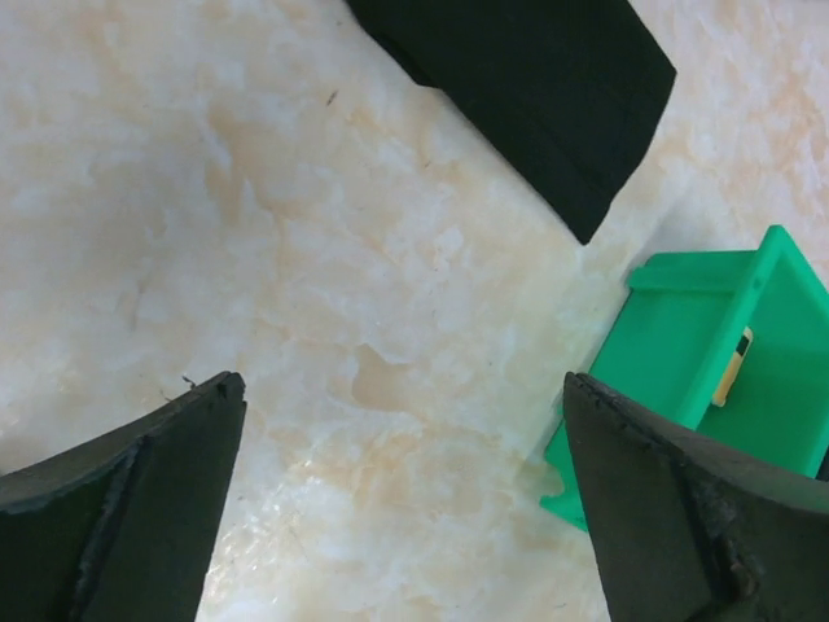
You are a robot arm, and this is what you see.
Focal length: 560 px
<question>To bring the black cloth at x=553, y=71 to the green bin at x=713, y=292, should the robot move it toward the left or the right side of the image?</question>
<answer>Right.</answer>
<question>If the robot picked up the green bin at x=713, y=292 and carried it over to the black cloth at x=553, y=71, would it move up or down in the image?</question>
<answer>Up.</answer>
